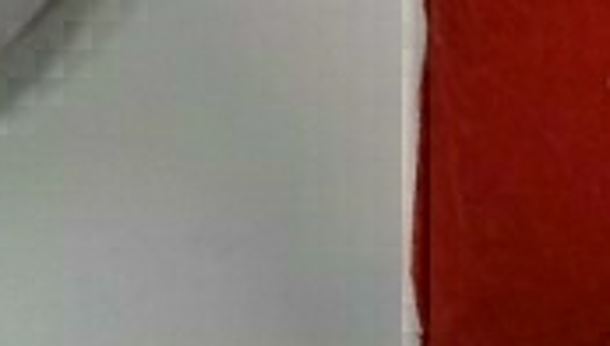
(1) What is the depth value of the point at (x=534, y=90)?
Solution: 13.8 cm.
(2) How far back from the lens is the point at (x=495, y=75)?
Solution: 13.9 cm.
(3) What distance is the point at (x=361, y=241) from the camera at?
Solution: 29.4 cm.
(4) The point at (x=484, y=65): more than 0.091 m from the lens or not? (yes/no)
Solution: Yes.
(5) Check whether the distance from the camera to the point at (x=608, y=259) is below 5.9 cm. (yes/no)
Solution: No.
